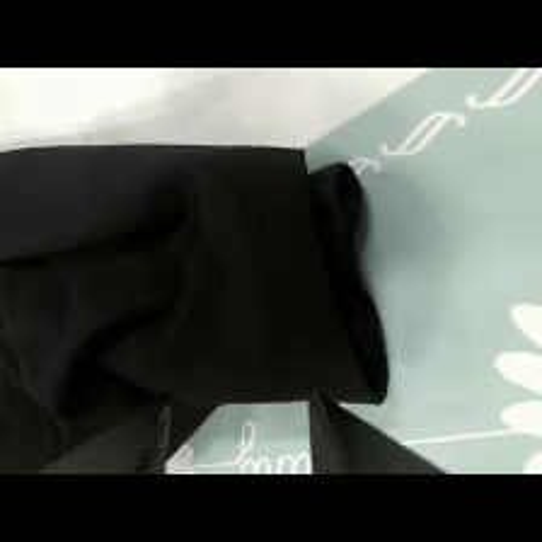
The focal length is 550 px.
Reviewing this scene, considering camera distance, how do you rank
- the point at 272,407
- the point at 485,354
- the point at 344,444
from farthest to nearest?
the point at 272,407 > the point at 485,354 > the point at 344,444

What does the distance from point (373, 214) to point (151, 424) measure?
0.127 metres

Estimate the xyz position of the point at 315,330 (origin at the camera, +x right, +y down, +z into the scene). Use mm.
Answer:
(37, 13, 253)

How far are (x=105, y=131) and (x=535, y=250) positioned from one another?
23.7 cm

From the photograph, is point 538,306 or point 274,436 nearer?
point 538,306

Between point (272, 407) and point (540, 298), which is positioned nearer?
point (540, 298)

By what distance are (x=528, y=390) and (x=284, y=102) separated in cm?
15.2

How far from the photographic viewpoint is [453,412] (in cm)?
23.1

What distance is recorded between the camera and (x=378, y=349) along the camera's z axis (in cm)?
24.4

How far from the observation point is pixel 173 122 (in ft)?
0.938

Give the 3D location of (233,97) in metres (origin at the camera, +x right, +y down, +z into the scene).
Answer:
(-0.001, -0.094, 0.256)

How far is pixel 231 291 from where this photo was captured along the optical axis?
264mm

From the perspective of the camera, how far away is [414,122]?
20.5cm

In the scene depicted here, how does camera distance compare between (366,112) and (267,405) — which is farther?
(267,405)

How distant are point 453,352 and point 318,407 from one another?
0.075 metres

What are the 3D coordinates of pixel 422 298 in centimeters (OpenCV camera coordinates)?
(7.6, -0.1, 22.4)

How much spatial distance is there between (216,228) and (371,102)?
8.8cm

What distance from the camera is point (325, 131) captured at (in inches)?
9.10

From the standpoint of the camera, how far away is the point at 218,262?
0.867 ft

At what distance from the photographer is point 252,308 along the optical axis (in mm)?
261

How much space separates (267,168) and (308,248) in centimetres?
4.0

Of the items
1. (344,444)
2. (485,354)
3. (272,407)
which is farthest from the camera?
(272,407)

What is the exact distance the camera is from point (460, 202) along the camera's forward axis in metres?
0.203
